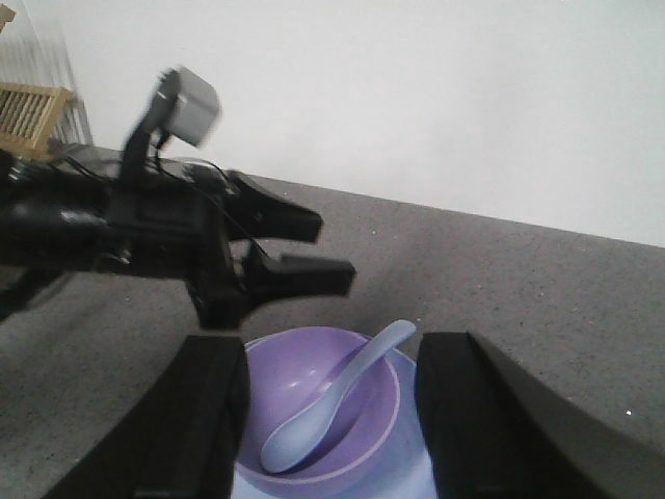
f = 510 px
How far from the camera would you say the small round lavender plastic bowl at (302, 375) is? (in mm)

approximately 427 mm

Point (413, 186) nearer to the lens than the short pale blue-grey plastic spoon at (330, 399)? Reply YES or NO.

NO

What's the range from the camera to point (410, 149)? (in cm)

approximately 67.6 cm

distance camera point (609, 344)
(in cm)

approximately 46.0 cm

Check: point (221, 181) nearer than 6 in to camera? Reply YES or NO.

NO

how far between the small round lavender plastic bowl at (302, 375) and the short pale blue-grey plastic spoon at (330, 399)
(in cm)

approximately 4.8 cm

